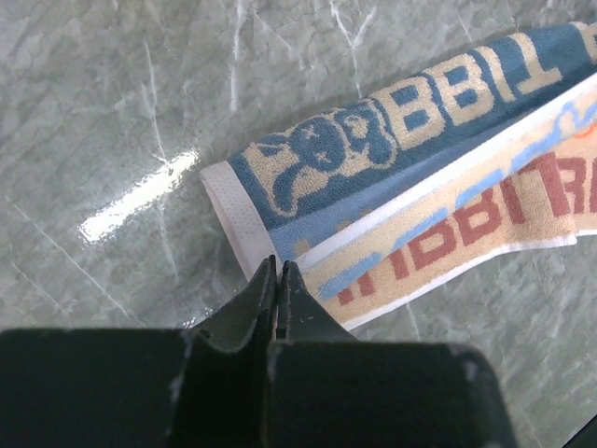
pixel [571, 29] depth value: 9.2 inches
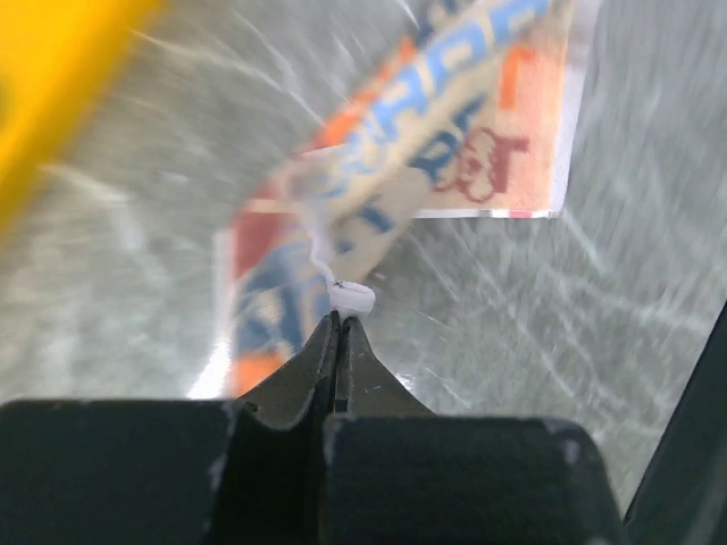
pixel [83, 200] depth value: 11.7 inches
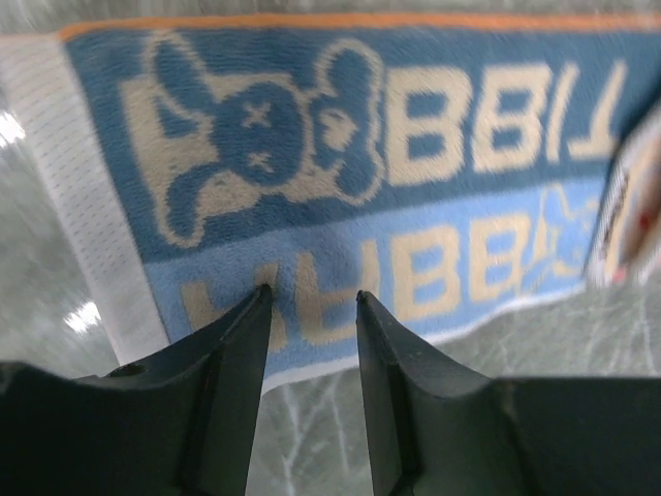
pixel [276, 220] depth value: 5.8 inches
